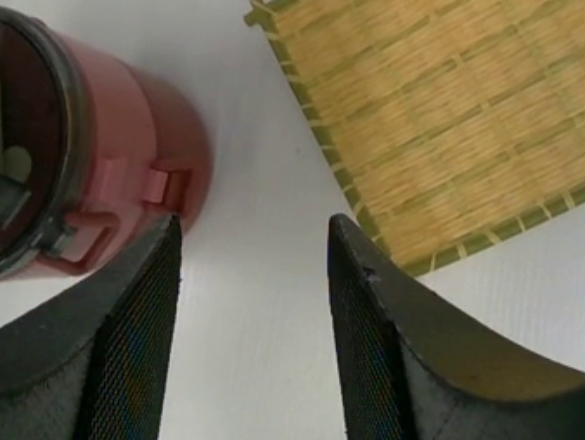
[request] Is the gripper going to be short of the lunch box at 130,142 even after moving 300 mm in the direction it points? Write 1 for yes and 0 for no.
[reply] 0
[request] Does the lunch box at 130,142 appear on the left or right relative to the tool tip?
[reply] Left.
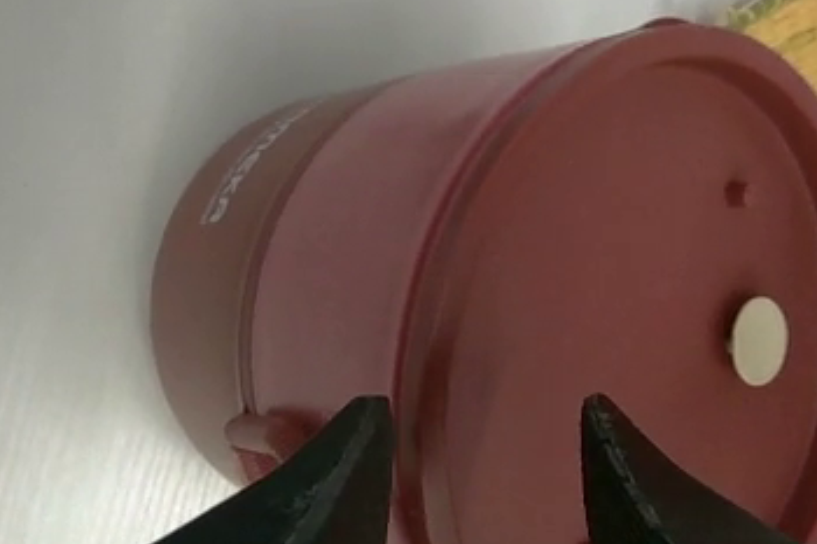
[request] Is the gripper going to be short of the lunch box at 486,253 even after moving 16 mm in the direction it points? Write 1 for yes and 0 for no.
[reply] 1
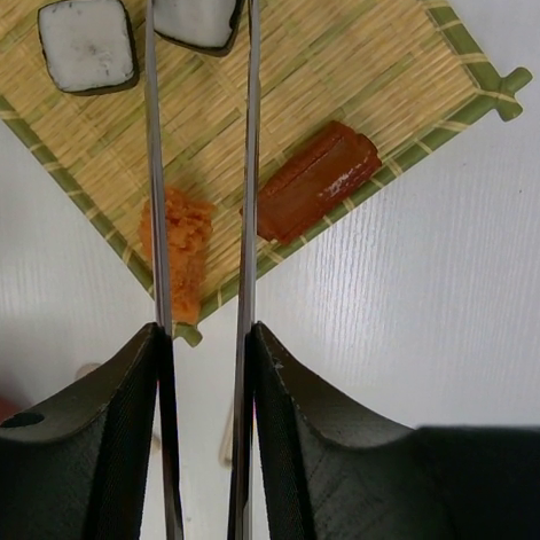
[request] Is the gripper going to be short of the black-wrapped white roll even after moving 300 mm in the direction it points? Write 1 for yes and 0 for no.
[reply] 0
